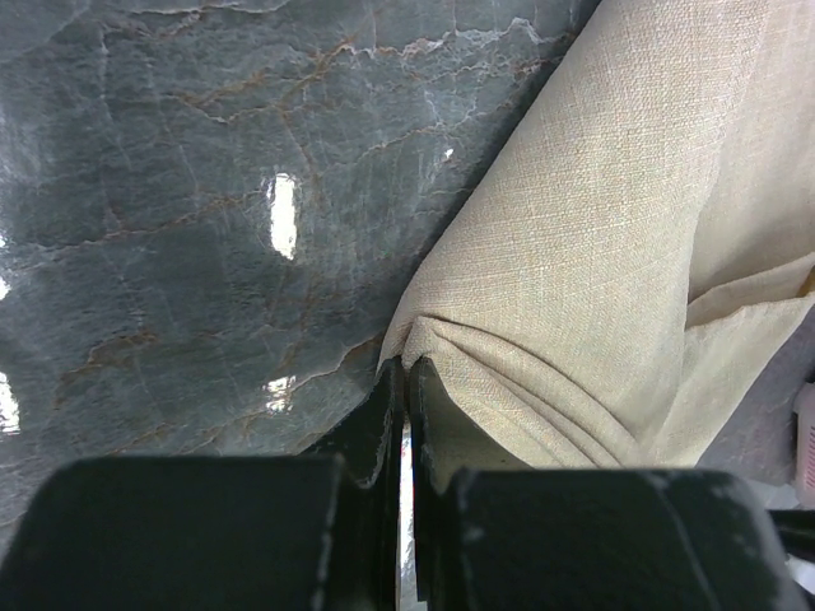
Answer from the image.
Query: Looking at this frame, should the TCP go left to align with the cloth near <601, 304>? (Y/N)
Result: N
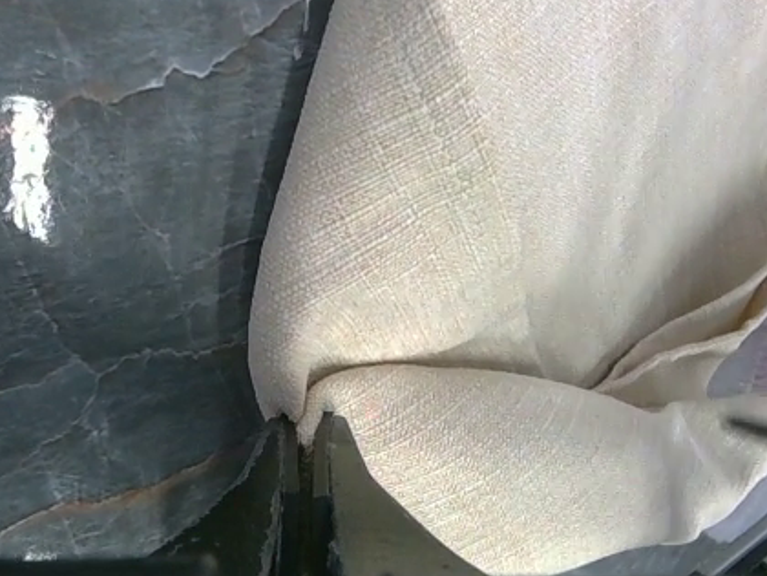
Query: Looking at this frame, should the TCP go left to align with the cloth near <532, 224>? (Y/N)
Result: N
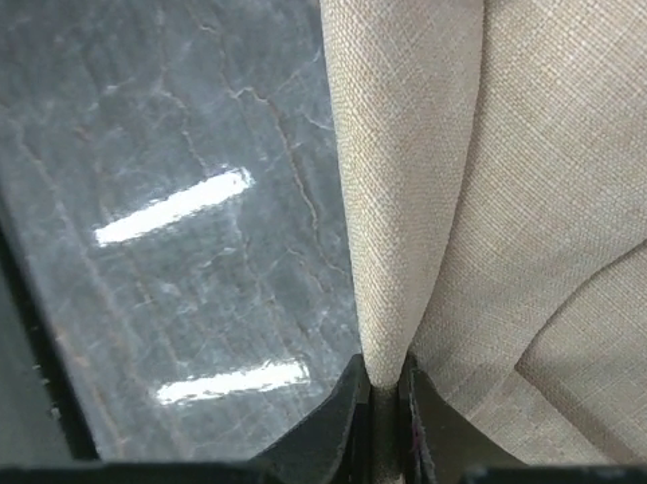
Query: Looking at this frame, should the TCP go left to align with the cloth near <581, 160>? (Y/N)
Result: N
